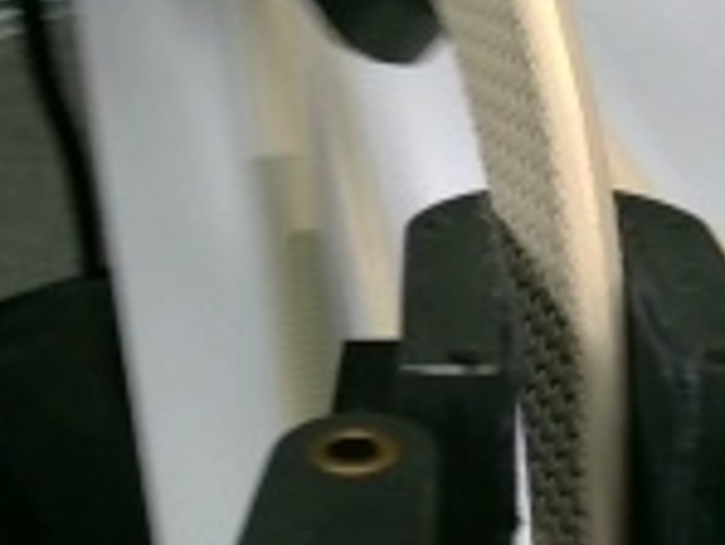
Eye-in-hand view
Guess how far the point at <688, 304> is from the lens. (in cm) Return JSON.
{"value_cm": 8.3}
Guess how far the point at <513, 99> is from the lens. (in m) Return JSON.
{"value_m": 0.092}
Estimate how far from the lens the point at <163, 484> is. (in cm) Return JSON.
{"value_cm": 23.9}
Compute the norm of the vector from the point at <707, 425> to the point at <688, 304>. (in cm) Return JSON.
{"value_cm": 1.2}
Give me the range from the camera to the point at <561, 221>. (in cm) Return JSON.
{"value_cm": 8.8}
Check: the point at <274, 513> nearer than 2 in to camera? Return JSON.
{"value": false}
